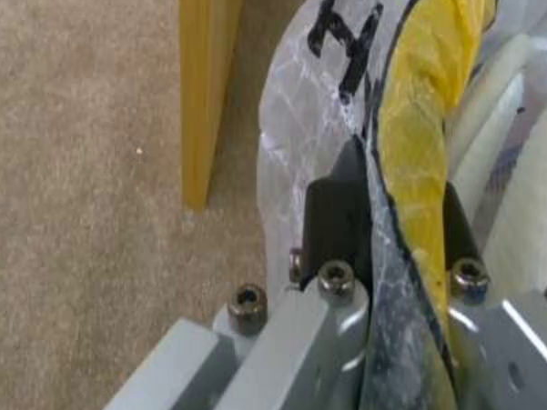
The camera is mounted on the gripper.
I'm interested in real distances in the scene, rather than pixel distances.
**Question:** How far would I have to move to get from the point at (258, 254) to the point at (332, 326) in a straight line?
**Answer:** 41.0 centimetres.

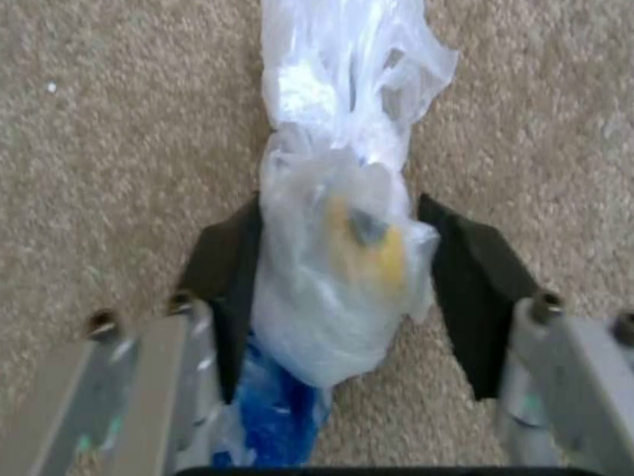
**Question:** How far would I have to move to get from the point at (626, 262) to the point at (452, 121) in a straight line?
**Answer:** 9.8 centimetres.

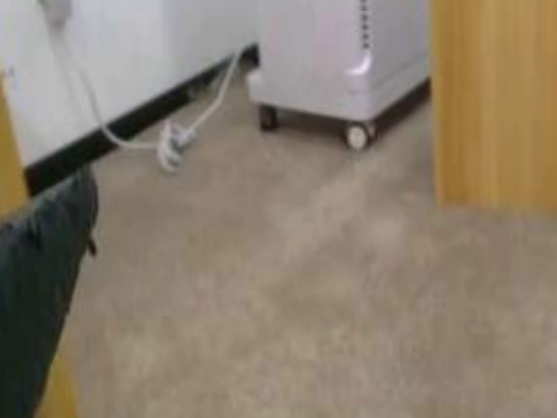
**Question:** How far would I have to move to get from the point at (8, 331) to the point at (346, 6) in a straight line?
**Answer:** 122.7 centimetres.

